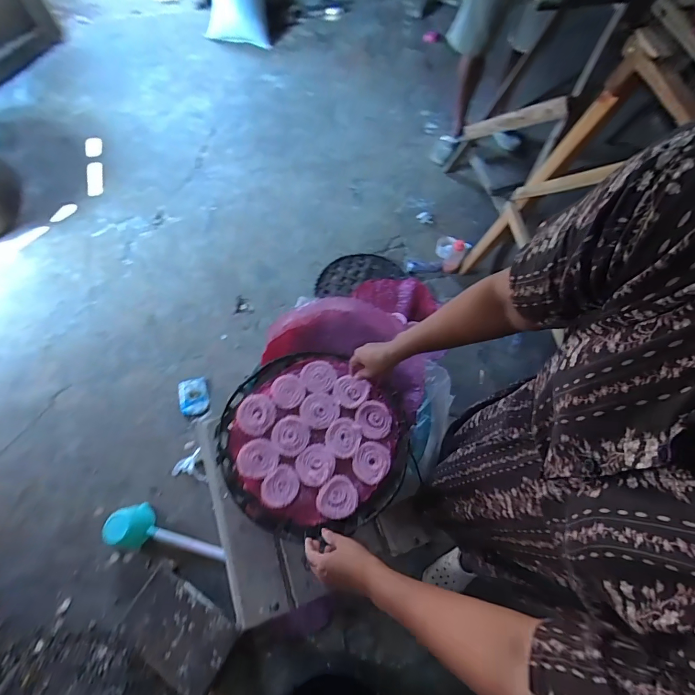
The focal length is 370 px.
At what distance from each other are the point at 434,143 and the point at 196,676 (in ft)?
7.347

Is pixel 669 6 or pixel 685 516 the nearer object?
pixel 685 516

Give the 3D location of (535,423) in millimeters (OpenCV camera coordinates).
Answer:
(216, 88, 422)

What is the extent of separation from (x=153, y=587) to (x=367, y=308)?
3.303ft

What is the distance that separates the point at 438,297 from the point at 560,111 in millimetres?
726

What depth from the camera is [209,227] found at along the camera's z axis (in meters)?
1.631

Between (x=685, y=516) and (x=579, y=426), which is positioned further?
(x=579, y=426)

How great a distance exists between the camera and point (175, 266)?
1535 millimetres

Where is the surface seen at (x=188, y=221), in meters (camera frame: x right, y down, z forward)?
(-0.703, -0.559, 1.628)

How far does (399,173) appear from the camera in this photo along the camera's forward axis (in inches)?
70.21

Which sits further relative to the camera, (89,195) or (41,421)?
(89,195)

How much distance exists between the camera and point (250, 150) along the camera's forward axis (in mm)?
1798

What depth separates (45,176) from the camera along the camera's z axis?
1.620 metres

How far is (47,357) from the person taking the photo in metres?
1.450

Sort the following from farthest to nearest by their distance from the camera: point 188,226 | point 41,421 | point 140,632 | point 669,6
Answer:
point 188,226 → point 41,421 → point 140,632 → point 669,6

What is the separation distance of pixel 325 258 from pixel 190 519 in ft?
3.667

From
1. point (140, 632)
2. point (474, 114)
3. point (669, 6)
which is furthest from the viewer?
point (474, 114)

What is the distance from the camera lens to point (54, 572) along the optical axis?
3.947ft

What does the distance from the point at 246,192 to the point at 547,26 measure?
4.268ft

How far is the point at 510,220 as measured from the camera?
117.2 centimetres

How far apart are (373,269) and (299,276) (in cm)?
31.9

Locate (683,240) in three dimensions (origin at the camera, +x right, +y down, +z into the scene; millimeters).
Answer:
(193, -62, 211)

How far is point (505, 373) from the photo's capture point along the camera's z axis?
142.6cm
